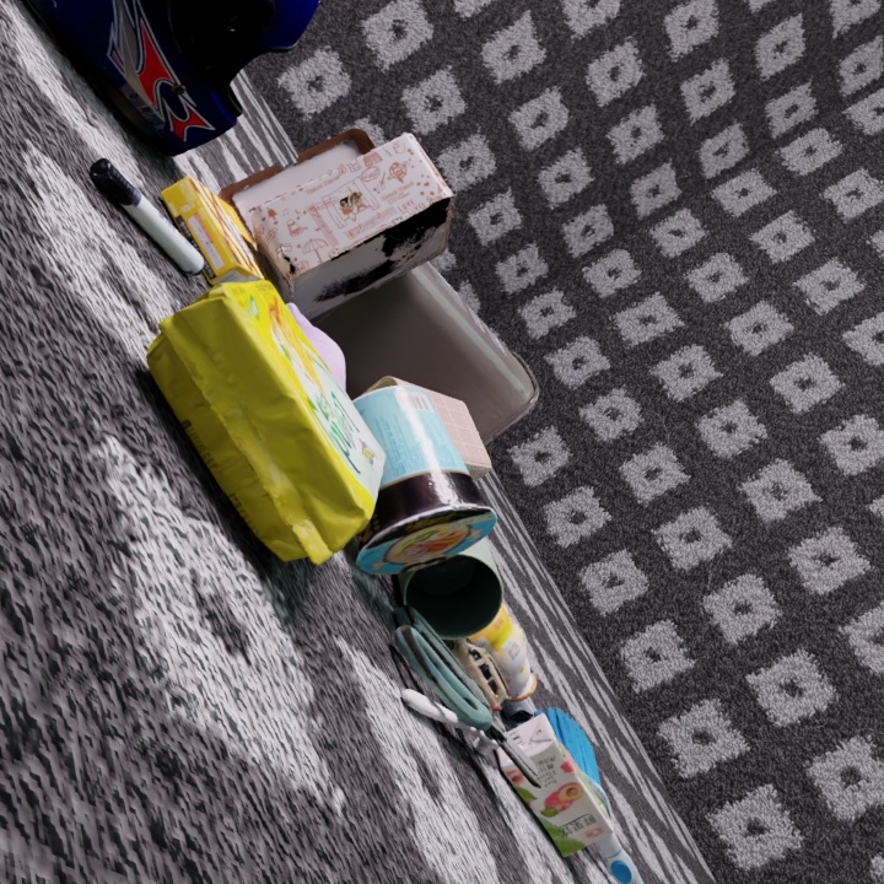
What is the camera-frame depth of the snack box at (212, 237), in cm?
98.0
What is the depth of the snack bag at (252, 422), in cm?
70.6
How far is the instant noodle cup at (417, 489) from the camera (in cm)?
86.9
